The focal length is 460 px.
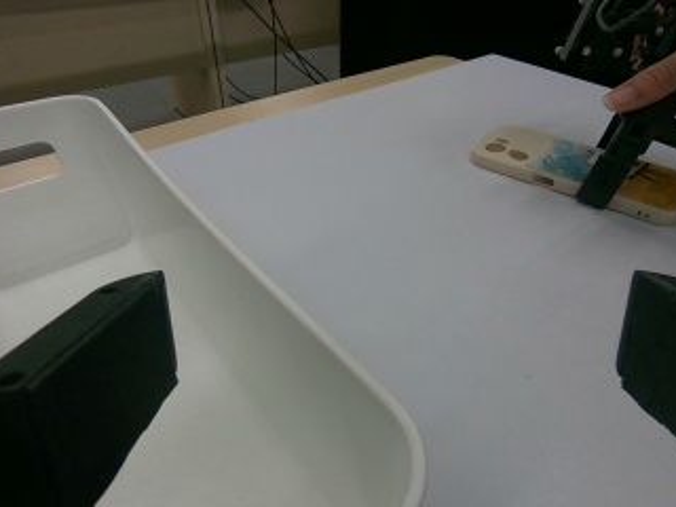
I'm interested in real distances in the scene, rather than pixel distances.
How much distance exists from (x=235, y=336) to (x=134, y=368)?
0.395 feet

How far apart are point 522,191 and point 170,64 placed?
1.536m

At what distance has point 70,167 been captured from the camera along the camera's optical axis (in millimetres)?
264

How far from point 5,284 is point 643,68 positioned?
1.376 ft

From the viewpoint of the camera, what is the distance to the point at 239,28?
164.1 cm

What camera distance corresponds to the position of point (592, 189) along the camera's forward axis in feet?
1.089

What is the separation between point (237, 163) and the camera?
39.8 cm

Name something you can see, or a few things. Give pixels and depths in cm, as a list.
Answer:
- phone case (567, 167): 36.6 cm

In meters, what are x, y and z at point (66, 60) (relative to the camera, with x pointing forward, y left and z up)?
(1.397, 0.815, 0.582)

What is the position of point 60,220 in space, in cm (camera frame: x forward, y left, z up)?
(27.6, 16.4, 1.9)

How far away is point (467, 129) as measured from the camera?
1.494 ft

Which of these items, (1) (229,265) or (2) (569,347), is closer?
(1) (229,265)

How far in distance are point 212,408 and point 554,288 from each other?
0.679 feet

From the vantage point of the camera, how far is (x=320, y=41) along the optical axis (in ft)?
6.090

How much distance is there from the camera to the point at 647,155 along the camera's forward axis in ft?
1.361

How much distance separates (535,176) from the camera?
367mm

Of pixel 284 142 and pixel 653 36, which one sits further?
pixel 284 142

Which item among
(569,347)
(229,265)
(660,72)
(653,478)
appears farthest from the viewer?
(660,72)
